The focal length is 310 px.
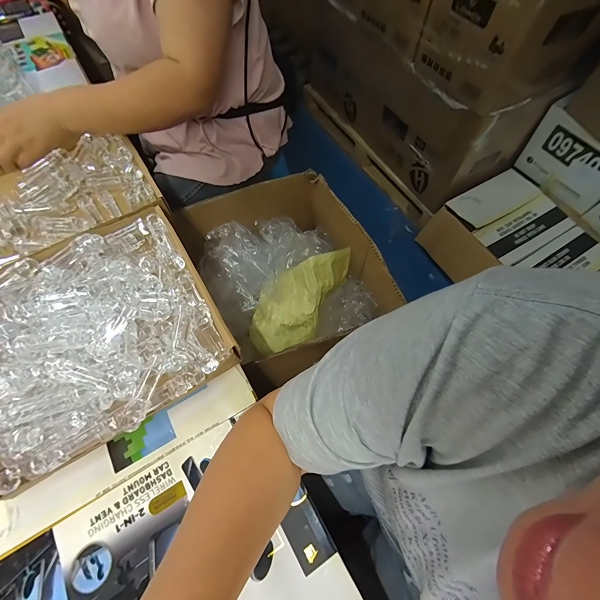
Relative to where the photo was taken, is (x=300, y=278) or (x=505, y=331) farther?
(x=300, y=278)

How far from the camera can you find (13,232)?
0.48 m

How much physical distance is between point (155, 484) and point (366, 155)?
162.8cm

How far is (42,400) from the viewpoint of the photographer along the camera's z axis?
1.123ft

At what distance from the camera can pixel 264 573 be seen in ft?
1.06

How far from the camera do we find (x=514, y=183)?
117.1 cm

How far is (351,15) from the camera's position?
1.24 meters

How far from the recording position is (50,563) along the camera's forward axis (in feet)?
1.08

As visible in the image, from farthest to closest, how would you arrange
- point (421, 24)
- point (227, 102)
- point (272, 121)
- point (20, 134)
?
point (421, 24)
point (272, 121)
point (227, 102)
point (20, 134)

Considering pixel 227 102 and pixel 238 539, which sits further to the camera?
pixel 227 102

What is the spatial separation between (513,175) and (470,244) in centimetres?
31.3

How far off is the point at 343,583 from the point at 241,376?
24.6 cm

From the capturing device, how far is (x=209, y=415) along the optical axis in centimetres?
39.3

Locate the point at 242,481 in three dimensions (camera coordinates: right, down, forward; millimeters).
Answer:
(-43, 135, 230)

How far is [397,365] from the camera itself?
193 millimetres

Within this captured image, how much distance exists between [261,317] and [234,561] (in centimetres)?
50.3

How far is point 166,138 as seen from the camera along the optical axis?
2.319 feet

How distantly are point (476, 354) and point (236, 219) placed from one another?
2.255 ft

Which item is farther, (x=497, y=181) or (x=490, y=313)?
(x=497, y=181)

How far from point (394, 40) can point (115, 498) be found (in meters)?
1.52

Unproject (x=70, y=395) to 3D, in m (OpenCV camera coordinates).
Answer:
(-0.251, 0.105, 0.339)

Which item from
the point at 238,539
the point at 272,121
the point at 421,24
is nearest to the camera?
the point at 238,539

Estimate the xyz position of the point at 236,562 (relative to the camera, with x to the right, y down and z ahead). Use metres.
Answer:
(-0.039, 0.162, 0.191)
